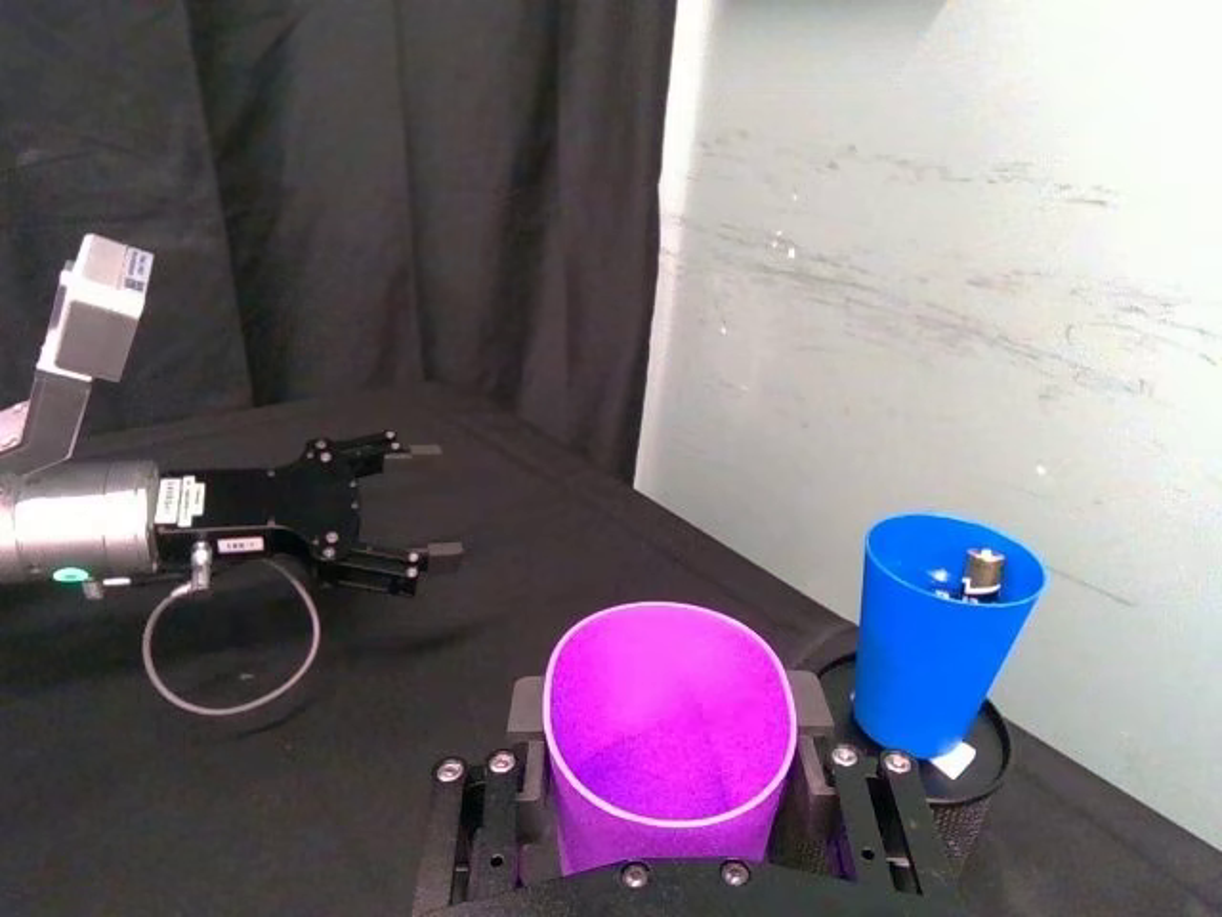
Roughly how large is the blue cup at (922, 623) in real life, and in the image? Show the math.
Actual size ~ 9.4 cm
Opposite edges: (866, 733), (974, 524)
Apparent size = sqrt((974 - 866)**2 + (733 - 524)**2) = 235 px
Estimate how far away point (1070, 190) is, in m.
0.62
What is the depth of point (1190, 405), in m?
0.59
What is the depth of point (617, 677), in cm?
16.6
